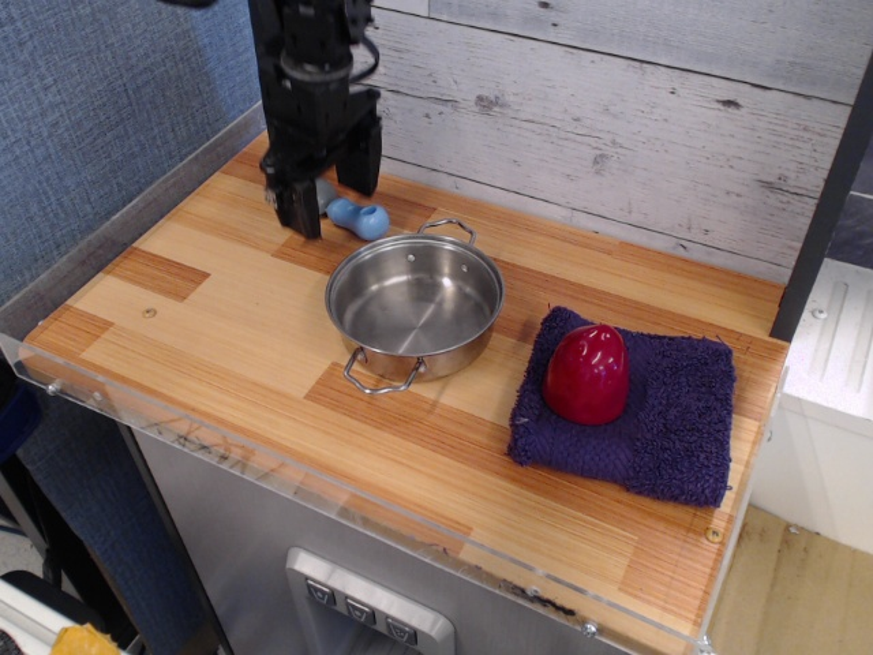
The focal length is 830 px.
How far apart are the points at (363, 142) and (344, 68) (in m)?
0.07
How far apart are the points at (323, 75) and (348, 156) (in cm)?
9.5
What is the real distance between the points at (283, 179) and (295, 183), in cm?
0.9
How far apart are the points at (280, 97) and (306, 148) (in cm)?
3.3
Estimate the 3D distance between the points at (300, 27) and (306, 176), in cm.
8.4
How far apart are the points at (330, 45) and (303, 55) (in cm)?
1.8
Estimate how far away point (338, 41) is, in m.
0.45
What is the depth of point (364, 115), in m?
0.52
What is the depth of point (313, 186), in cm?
49.0
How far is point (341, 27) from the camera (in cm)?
44.7
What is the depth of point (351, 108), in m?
0.51
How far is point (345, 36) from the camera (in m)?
0.45
